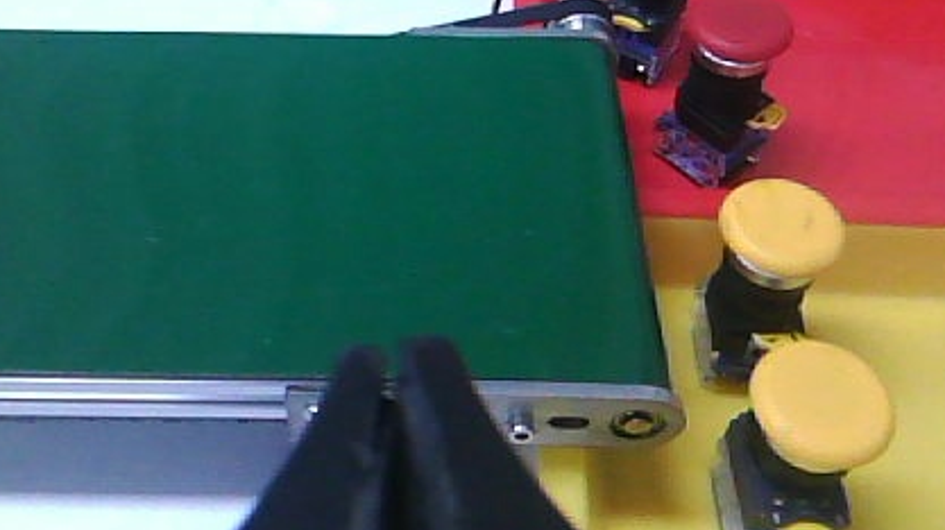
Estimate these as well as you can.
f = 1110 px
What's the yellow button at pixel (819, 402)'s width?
~0.036 m
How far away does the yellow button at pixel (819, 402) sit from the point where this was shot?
~0.303 m
